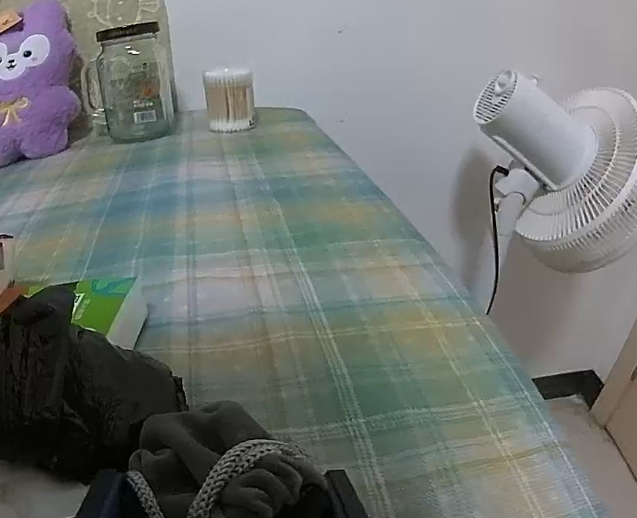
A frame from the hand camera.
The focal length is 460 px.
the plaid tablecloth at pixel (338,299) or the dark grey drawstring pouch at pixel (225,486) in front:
the dark grey drawstring pouch
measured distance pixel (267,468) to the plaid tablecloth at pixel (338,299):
5.2 inches
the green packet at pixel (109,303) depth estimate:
6.8 inches
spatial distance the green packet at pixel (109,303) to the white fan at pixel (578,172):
23.0 inches
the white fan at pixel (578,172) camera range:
21.2 inches
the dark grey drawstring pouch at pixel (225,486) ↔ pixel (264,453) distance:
0.5 inches
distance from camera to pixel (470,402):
6.6 inches
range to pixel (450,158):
28.9 inches
